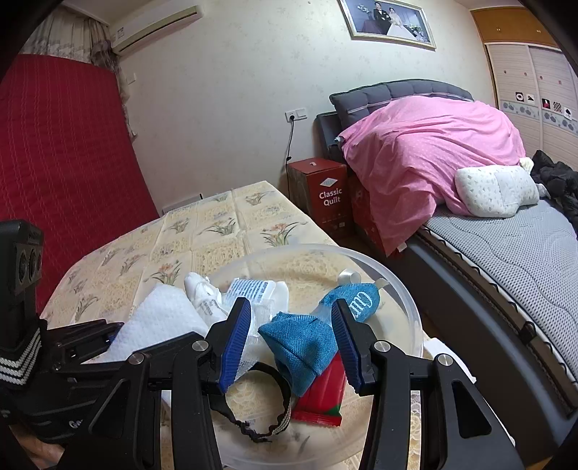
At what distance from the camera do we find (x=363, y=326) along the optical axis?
9.2 cm

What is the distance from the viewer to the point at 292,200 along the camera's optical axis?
183.4 centimetres

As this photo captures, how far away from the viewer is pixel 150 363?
0.065 m

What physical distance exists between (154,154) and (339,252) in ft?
6.119

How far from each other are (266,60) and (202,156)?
954 millimetres

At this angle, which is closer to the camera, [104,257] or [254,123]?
[104,257]

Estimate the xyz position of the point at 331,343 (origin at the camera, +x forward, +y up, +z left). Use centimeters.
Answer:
(13.6, -6.5, -2.8)

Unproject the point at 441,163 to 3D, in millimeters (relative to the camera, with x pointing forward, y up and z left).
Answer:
(757, 356, -662)

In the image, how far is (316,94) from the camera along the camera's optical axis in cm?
149.6

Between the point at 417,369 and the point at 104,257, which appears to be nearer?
the point at 417,369

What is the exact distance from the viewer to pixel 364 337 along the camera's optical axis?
0.274 ft

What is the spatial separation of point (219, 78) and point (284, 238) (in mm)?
1714

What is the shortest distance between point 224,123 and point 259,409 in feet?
5.958

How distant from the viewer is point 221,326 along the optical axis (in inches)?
3.62

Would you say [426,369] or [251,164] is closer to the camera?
[426,369]

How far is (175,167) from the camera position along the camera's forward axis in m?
1.597

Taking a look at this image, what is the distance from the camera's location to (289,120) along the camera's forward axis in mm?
1583

